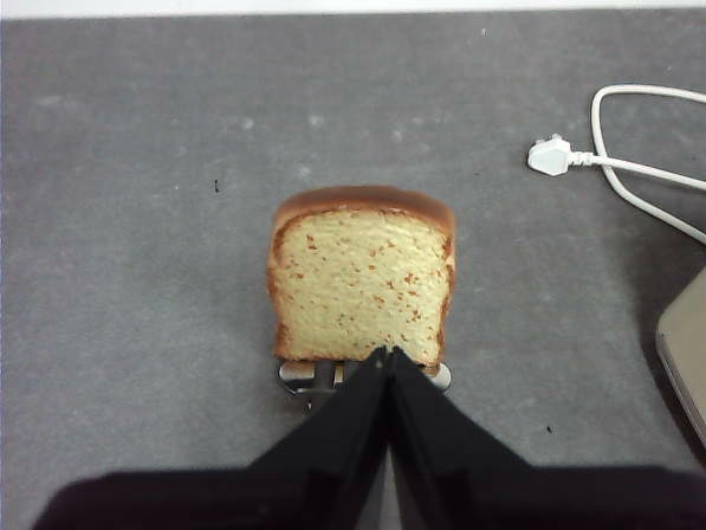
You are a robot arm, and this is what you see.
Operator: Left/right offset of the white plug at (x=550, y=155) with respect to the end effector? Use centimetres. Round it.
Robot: right: 15 cm
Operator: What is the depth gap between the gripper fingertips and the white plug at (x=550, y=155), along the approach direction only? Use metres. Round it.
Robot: 0.38 m
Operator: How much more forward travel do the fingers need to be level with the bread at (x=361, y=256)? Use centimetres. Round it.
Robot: 16 cm
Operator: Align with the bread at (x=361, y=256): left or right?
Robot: left
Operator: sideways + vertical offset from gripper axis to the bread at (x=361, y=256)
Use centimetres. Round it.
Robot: left: 1 cm / down: 3 cm
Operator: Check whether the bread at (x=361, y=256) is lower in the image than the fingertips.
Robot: no
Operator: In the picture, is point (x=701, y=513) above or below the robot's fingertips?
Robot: below
